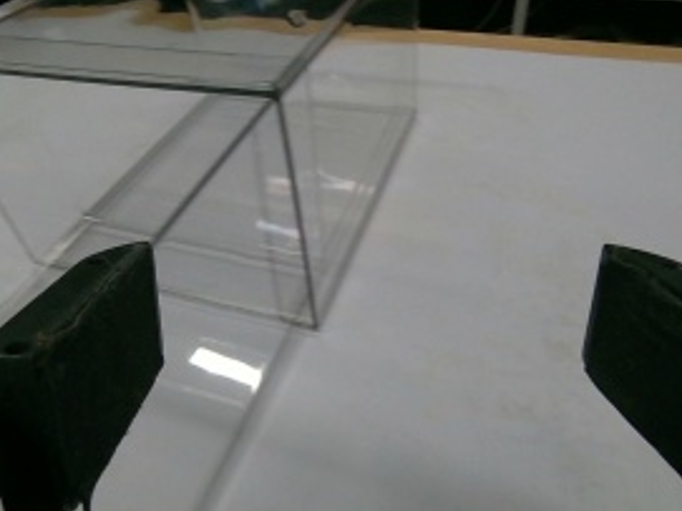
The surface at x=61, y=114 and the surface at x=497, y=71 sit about 301 mm from each other.
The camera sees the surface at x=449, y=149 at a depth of 329 mm.
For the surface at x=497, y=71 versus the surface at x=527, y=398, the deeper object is the surface at x=497, y=71.
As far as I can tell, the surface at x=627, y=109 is 351 mm from the camera.
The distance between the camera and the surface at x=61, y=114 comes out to 217 mm.
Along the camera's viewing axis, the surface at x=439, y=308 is 239 mm out.
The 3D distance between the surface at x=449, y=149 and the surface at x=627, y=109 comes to 124 mm.
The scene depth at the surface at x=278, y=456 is 194 mm.
